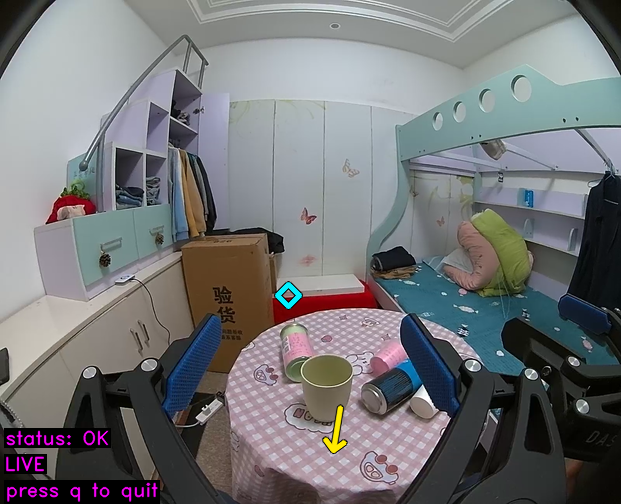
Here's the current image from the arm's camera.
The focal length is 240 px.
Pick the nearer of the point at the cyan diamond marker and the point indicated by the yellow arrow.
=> the point indicated by the yellow arrow
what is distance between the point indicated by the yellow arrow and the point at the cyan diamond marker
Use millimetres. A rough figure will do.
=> roughly 1409 mm
